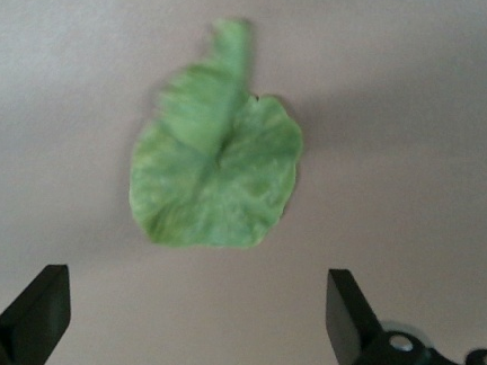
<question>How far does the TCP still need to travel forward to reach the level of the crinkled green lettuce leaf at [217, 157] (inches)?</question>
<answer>4.5</answer>
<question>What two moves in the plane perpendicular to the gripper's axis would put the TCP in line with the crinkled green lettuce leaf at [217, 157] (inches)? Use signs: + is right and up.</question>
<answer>[0.2, 1.3]</answer>
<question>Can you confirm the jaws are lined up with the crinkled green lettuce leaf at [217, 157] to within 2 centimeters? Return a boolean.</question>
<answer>false</answer>
